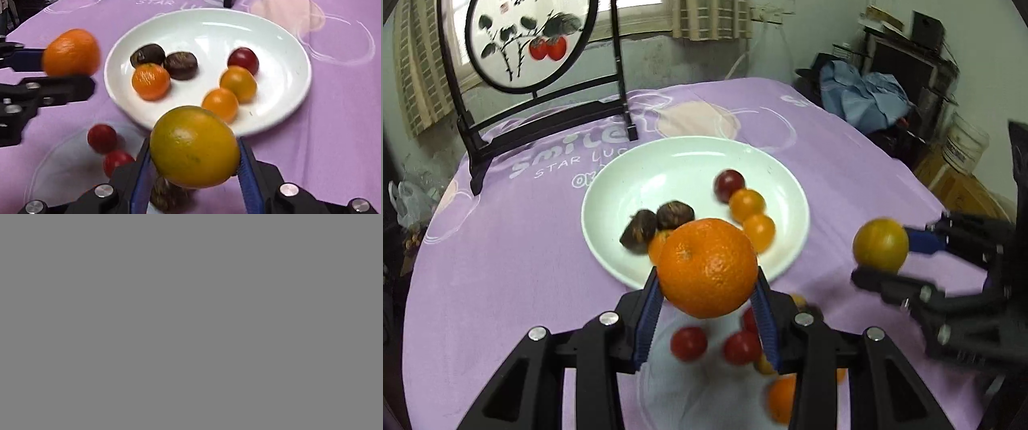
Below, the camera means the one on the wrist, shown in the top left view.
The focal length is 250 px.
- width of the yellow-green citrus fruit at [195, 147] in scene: 3.9 cm
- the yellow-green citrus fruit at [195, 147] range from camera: 9.7 cm
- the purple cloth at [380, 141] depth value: 20.9 cm
